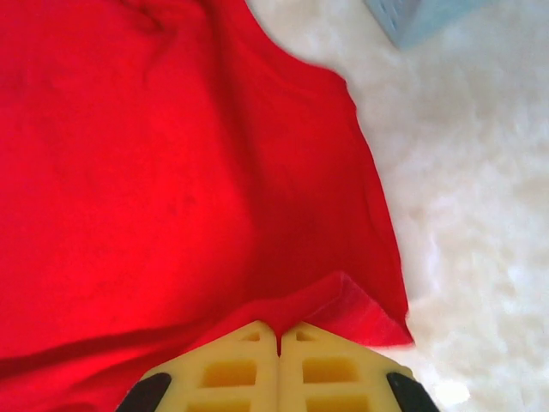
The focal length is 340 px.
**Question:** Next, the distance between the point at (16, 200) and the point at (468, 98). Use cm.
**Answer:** 38.3 cm

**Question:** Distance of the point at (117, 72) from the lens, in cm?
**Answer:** 28.5 cm

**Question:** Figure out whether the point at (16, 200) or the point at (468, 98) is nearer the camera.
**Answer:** The point at (468, 98)

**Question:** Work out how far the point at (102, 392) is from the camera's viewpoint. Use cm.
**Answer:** 25.9 cm

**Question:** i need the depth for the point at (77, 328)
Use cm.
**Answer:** 27.6 cm

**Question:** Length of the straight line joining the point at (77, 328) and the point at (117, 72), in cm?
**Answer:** 21.7 cm

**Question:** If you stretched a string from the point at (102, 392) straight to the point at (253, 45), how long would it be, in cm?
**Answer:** 29.9 cm

